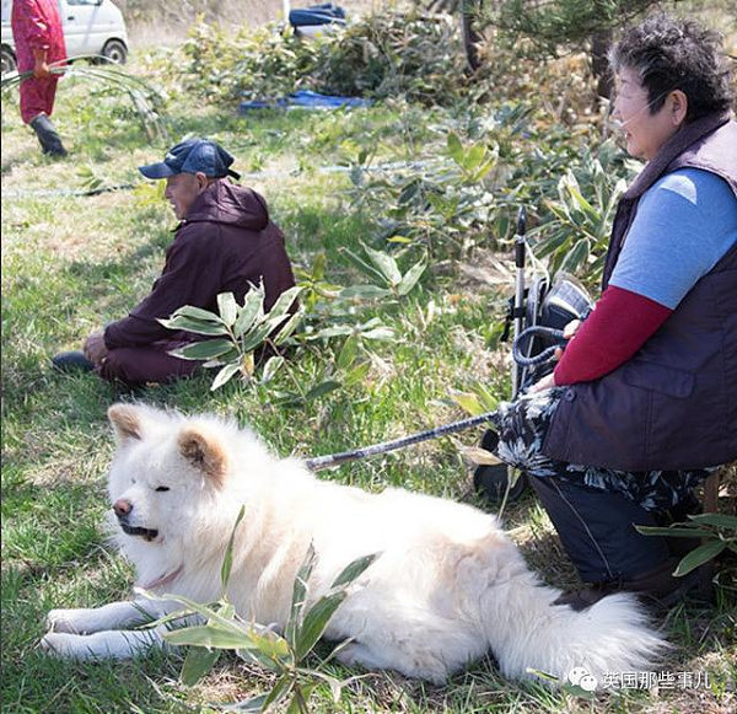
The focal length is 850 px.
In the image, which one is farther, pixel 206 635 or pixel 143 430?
pixel 143 430

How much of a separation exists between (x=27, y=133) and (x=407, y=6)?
536cm

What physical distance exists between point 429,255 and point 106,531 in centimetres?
293

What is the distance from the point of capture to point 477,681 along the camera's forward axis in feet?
8.11

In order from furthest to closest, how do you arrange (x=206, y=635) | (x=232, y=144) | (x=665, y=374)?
(x=232, y=144), (x=665, y=374), (x=206, y=635)

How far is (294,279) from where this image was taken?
460 centimetres

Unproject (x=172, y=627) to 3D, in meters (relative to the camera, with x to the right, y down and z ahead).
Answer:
(-0.64, 0.88, 2.78)

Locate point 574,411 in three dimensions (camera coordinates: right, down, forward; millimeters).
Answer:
(581, 153, 2404)

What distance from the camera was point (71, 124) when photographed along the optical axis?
10.4m

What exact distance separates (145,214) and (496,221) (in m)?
3.45

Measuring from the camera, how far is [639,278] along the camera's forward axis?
2.22m

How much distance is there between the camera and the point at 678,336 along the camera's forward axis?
2.27 metres

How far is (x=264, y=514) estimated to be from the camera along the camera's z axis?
2746mm

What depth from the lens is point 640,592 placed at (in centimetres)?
261

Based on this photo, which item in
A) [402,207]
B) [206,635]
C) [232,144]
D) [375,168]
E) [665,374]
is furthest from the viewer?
[232,144]

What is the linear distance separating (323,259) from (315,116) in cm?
622

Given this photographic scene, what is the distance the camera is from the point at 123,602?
9.75 ft

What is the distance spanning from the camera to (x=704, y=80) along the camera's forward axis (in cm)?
232

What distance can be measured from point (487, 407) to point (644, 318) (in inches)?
44.6

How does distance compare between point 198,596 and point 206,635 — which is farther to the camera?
point 198,596

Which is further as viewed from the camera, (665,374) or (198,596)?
(198,596)

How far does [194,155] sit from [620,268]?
8.90 ft

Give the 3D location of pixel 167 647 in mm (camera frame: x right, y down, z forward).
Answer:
(-654, 944, 2771)
